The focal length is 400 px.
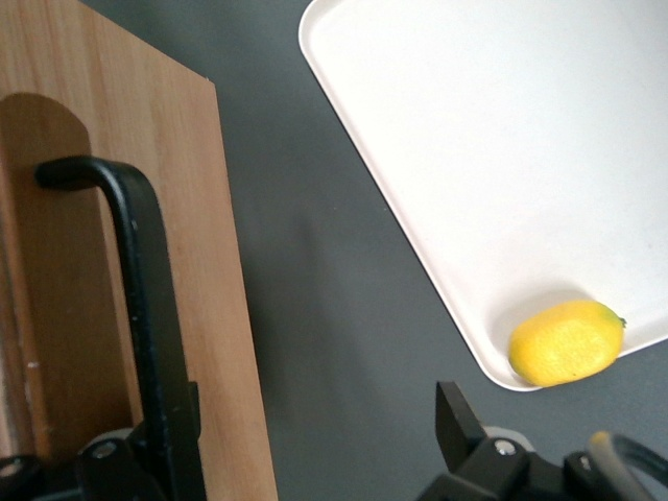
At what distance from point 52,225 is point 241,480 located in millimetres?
140

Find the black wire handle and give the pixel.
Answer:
(147,314)

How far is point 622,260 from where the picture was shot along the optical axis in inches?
12.21

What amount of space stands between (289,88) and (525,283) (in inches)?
10.91

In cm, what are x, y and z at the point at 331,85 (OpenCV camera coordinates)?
(-0.7, -15.3, 36.8)

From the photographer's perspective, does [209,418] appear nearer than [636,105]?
Yes

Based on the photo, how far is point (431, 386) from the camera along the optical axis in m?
0.365

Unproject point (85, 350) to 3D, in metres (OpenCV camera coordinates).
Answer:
(-0.081, 0.032, 0.127)

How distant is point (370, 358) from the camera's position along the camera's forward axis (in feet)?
1.248

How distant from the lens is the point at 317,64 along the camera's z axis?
37.0 cm

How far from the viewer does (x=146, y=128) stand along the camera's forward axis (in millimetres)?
181

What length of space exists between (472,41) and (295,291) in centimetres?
27.2

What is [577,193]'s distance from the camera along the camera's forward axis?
0.316 metres

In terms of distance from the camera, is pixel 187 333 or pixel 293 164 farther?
pixel 293 164

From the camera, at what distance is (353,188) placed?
373 mm

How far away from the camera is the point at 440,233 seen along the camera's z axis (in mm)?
349

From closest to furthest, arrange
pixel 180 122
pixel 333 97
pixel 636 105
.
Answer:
pixel 180 122 → pixel 636 105 → pixel 333 97

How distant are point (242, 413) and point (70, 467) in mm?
106
